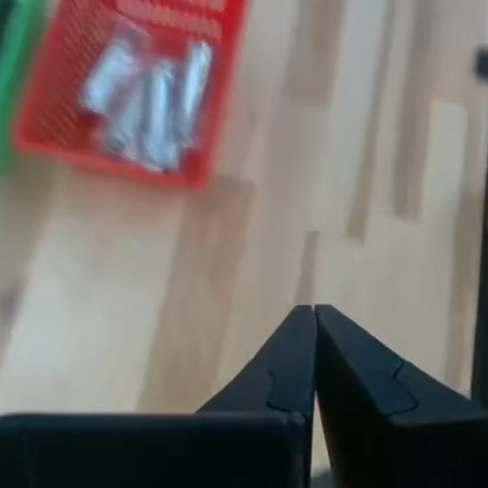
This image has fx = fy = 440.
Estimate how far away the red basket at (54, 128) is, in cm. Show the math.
True span ~ 12.2 cm
Edge pixels: (37, 58), (225, 97)
Span in the image = sqrt((225 - 37)**2 + (97 - 58)**2) = 192 px
Distance = focal length * true span / span in the image = 440 * 12.2 / 192 = 28.0 cm
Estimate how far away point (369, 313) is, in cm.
32.9
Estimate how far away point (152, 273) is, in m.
0.306
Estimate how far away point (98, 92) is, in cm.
31.2
